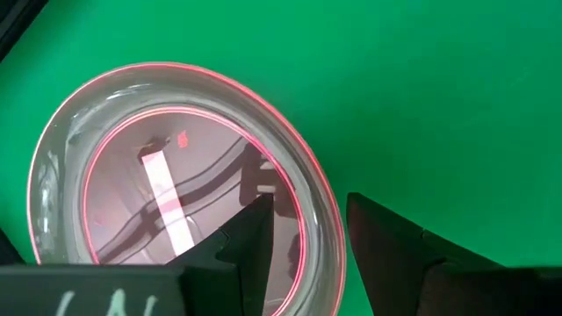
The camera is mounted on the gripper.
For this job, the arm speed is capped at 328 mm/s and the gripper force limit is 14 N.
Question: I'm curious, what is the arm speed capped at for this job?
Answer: The arm speed is capped at 328 mm/s.

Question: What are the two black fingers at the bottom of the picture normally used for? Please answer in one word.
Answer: Gripping

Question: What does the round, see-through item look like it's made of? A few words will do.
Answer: Clear plastic or glass

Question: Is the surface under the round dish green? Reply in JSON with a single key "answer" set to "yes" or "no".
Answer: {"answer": "yes"}

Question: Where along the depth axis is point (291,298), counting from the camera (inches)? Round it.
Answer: The distance between the lens and point (291,298) is 5 inches.

